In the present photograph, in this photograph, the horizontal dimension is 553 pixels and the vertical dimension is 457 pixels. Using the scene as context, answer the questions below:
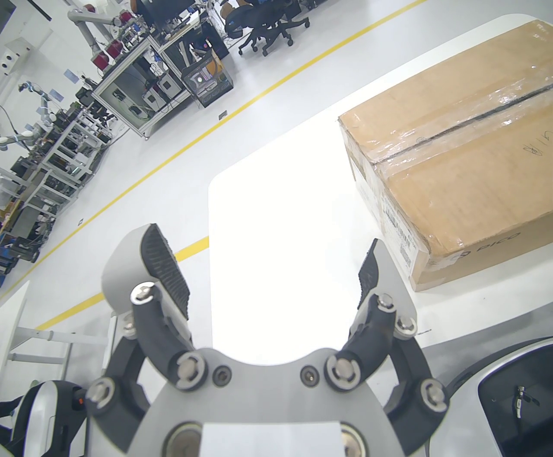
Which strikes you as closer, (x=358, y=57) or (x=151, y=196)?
(x=358, y=57)

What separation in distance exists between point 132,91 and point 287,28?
2.102 m

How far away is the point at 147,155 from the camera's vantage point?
8.455 ft

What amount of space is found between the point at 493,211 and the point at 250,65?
2923 mm

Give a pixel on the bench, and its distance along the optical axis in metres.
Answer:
(280, 208), 0.448 metres

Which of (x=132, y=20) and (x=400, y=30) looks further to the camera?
(x=132, y=20)

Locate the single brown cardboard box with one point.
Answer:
(452,173)

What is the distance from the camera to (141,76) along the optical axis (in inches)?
98.29

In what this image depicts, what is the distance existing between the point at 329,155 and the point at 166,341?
445 millimetres

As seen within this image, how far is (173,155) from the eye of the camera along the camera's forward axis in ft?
7.280

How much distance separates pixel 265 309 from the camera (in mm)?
378

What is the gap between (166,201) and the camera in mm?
1892

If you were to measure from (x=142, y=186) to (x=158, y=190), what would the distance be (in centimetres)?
37.0

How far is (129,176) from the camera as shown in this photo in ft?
8.313

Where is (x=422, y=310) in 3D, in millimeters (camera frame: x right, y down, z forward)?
(209, 109, 273)

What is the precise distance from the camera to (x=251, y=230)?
18.42 inches

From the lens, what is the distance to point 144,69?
92.11 inches

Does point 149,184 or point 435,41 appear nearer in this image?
point 435,41

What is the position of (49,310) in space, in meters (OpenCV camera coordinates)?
(-2.388, 0.865, 2.063)
